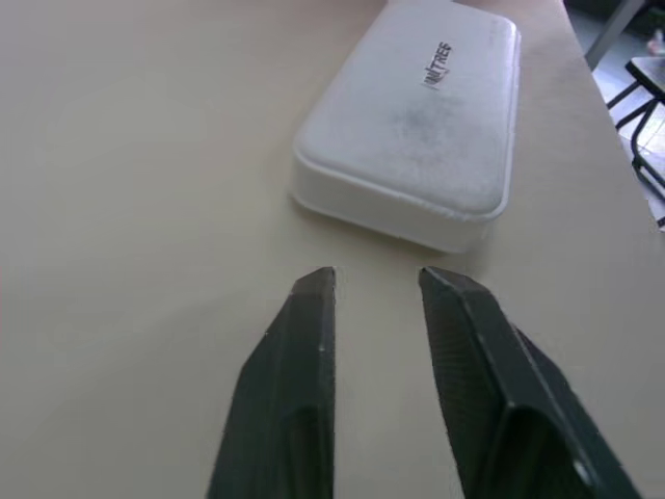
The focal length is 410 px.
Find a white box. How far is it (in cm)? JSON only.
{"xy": [402, 148], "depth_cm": 15.6}
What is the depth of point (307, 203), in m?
0.16
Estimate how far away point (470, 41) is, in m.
0.22
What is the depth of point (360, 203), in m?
0.15
